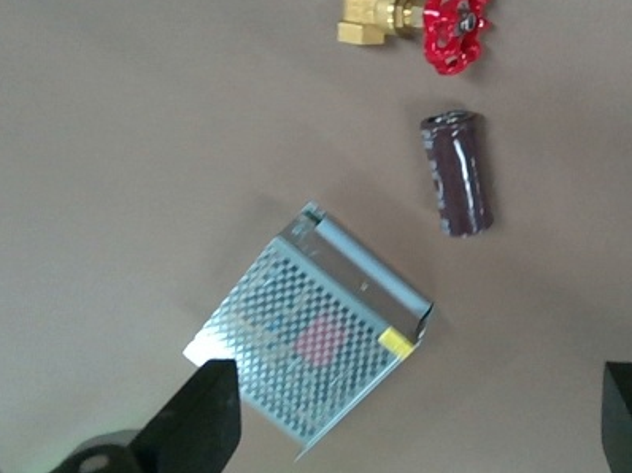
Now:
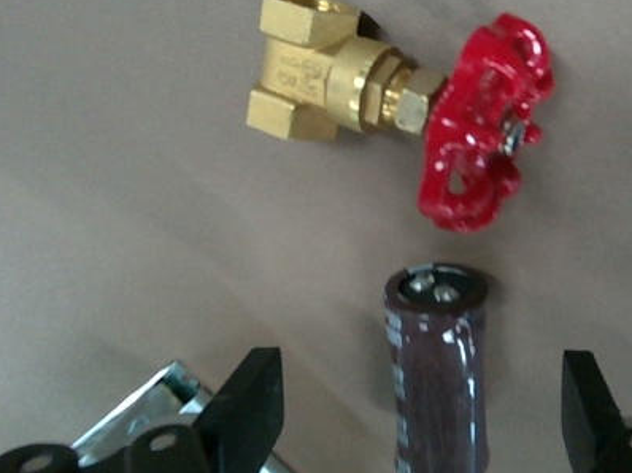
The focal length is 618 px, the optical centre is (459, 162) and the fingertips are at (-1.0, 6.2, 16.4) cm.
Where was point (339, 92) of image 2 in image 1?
[381, 15]
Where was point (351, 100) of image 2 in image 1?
[388, 18]
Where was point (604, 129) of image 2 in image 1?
[525, 18]
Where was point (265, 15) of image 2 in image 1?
out of view
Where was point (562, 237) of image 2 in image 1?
[515, 84]
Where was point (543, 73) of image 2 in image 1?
out of view
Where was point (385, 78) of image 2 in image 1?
[403, 3]
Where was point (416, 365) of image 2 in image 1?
[441, 154]
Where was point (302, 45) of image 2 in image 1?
out of view
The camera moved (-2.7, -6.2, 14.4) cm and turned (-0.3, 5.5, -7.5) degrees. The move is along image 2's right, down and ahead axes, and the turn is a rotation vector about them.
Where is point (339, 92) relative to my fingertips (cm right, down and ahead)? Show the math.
In image 1: (381, 15)
Lens distortion: small
With the camera's turn undone = (381, 15) rotated by (0.3, -5.5, 7.5) degrees = (340, -4)
Disparity in y = -4 - 92 = -96 px
Pixels from centre = -4 - 162 = -166 px
Depth = (focal length * move down - pixels from centre * move ahead) / disparity = (618 * (-6.2) - (-166) * 14.4) / (-96) = (-3831.6 - (-2390.4)) / (-96) = -1441.2 / (-96) = 15.0 cm
Right of the camera = (x - centre x) * depth / focal length = (339 - 459) * 15.0 / 618 = -2.9 cm
Down from the camera = (y - centre y) * depth / focal length = (92 - 162) * 15.0 / 618 = -1.7 cm
From the fingertips = (right, down, depth) - fingertips = (-2.9, -1.7, 15.0) - (-1.0, 6.2, 16.4) = (-1.9, -7.9, -1.4) cm
Between the fingers? no
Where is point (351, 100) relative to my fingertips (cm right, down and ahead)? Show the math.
In image 1: (388, 18)
Lens distortion: small
With the camera's turn undone = (388, 18) rotated by (0.3, -5.5, 7.5) degrees = (347, 0)
Disparity in y = 0 - 100 = -100 px
Pixels from centre = 0 - 162 = -162 px
Depth = (focal length * move down - pixels from centre * move ahead) / disparity = (618 * (-6.2) - (-162) * 14.4) / (-100) = (-3831.6 - (-2332.8)) / (-100) = -1498.8 / (-100) = 15.0 cm
Right of the camera = (x - centre x) * depth / focal length = (351 - 459) * 15.0 / 618 = -2.6 cm
Down from the camera = (y - centre y) * depth / focal length = (100 - 162) * 15.0 / 618 = -1.5 cm
From the fingertips = (right, down, depth) - fingertips = (-2.6, -1.5, 15.0) - (-1.0, 6.2, 16.4) = (-1.6, -7.7, -1.4) cm
Between the fingers? no
